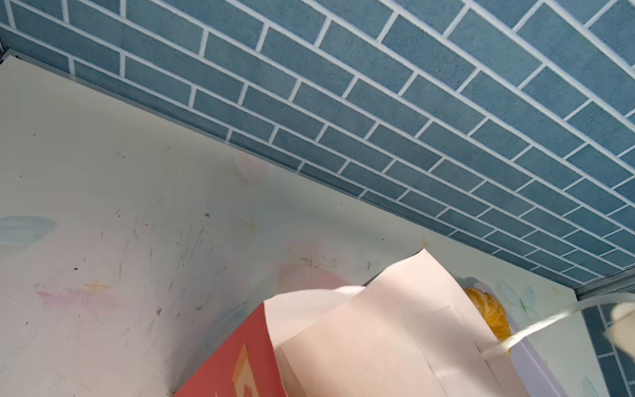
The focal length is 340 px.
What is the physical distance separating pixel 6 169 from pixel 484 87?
0.582m

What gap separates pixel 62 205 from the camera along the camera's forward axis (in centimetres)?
39.5

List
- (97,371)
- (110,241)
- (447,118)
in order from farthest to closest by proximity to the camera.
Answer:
(447,118), (110,241), (97,371)

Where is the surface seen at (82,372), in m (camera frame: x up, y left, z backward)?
(-0.155, 0.225, -0.311)

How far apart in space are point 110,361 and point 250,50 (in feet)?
1.223

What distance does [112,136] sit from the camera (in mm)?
479

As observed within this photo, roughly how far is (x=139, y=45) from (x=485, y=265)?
70.0 cm

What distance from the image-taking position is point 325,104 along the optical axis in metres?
0.510

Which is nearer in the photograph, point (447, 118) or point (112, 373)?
point (112, 373)

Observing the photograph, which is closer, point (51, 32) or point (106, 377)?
point (106, 377)

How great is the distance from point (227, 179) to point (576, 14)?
0.463m

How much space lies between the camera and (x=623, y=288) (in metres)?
0.758

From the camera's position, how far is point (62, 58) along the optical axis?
0.492 m

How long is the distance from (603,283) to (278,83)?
84.0 cm

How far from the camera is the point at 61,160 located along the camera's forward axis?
428 mm

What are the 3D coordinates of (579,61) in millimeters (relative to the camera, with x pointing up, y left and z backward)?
(150, -317, -445)

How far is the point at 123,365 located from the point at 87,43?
38.4cm

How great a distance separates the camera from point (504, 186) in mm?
601

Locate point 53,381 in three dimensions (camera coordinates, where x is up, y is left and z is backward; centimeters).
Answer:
(-15.7, 24.3, -29.8)

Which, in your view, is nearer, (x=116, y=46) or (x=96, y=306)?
(x=96, y=306)

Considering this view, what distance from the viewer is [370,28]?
0.439 meters

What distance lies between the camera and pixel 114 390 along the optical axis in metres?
0.313

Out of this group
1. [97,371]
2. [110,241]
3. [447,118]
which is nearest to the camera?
[97,371]
